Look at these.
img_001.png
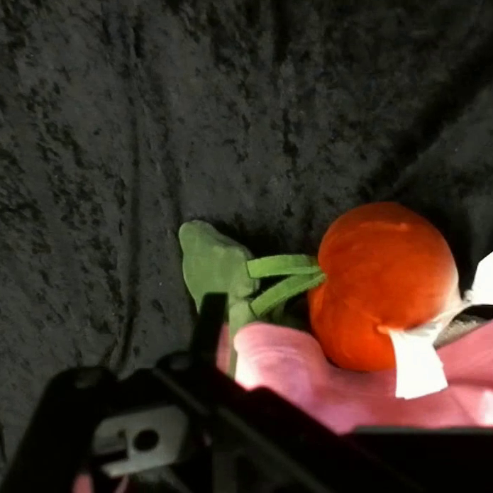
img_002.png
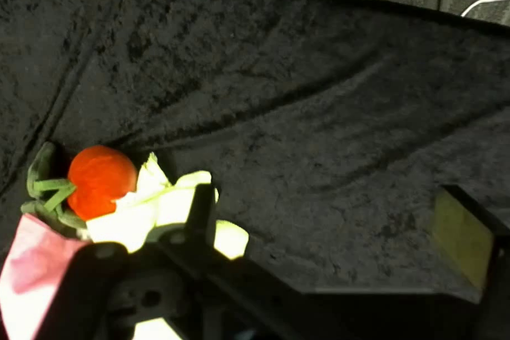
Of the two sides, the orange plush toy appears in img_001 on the right.
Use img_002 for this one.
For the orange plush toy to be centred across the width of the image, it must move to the right.
